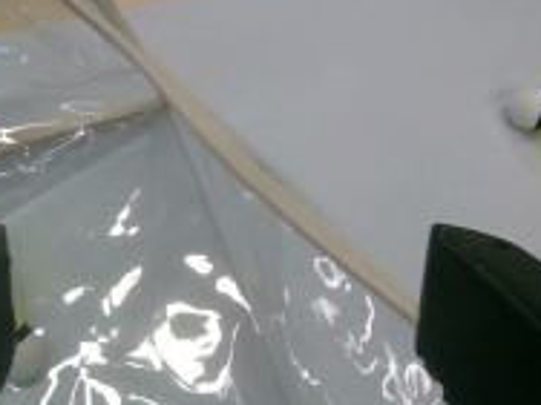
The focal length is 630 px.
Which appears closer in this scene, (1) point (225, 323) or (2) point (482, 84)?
(1) point (225, 323)

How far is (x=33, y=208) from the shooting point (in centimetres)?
33.7

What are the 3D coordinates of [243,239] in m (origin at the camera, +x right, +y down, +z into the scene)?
(-0.017, 0.022, 0.369)

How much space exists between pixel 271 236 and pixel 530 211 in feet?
0.57

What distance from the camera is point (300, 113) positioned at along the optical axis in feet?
1.36

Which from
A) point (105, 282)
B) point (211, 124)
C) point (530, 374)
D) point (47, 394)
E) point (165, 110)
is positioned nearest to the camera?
point (530, 374)

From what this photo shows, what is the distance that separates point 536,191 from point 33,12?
34.7 cm

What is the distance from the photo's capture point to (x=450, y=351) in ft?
0.32

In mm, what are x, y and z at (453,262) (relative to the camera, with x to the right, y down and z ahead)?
(26, 9, 96)

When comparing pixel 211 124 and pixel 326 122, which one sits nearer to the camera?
pixel 211 124

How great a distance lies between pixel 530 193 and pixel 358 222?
12.2 centimetres

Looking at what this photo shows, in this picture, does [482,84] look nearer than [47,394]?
No

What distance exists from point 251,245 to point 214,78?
4.51 inches

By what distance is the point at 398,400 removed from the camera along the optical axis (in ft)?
1.17

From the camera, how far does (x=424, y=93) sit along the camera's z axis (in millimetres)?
448

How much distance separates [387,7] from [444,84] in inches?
2.76

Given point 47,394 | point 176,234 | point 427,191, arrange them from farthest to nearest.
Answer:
point 427,191, point 176,234, point 47,394

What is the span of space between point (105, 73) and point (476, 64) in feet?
0.85

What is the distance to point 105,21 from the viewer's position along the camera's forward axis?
0.579 feet

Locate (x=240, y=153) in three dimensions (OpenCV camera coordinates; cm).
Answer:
(-0.8, -1.3, 16.4)

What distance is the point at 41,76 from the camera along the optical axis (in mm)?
370

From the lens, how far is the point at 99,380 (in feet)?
1.03

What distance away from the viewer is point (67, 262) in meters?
0.33
